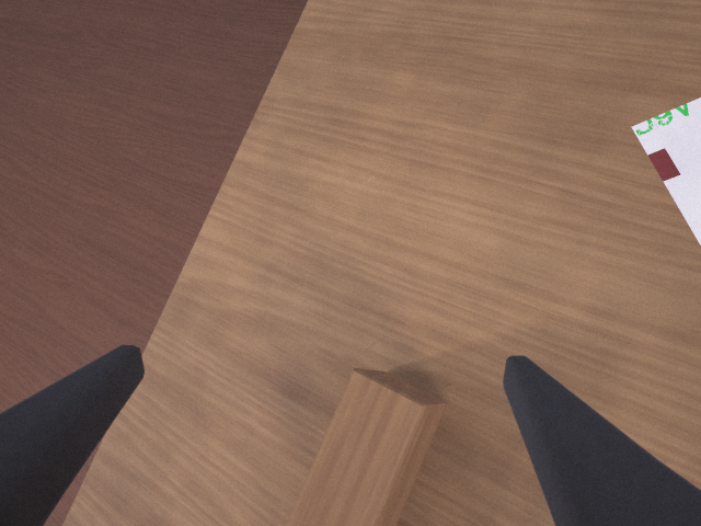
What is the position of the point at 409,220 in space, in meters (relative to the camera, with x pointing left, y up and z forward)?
(-0.029, 0.021, 0.240)

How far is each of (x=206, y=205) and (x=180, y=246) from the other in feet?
0.42

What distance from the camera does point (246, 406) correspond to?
0.25 metres

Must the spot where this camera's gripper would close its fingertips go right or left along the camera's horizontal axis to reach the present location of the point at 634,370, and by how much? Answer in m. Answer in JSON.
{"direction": "right", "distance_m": 0.118}

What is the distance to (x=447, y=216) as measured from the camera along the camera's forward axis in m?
0.23

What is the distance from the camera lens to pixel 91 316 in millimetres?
1336

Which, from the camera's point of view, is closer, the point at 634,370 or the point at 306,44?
the point at 634,370

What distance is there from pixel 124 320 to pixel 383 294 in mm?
1229

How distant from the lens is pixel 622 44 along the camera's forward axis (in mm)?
220

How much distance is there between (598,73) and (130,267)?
1.32 m

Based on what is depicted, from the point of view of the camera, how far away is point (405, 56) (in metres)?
0.26

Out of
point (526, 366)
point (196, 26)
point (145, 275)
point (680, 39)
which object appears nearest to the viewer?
point (526, 366)

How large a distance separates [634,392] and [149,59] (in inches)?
65.75

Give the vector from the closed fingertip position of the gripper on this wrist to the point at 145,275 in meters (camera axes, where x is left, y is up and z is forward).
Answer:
(0.551, -0.013, 1.195)

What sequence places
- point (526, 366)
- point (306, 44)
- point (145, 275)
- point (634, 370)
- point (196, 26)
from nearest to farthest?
point (526, 366) → point (634, 370) → point (306, 44) → point (145, 275) → point (196, 26)

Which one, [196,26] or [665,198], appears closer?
[665,198]

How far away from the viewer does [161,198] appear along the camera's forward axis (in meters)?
1.34

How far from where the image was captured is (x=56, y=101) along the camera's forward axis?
5.408 feet

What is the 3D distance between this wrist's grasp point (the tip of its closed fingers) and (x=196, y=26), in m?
1.62

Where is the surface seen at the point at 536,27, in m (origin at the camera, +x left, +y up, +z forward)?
(-0.093, 0.117, 0.238)

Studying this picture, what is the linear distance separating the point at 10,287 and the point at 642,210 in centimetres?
176.7

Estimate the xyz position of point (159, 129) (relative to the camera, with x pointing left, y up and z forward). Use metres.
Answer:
(0.566, 0.394, 1.414)

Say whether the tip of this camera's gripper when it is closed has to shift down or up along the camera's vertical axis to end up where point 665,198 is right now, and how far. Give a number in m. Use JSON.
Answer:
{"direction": "up", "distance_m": 0.048}

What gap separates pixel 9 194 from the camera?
1.62 m

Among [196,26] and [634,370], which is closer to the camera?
[634,370]

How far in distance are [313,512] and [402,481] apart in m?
0.04

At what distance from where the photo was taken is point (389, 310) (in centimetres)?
23.2
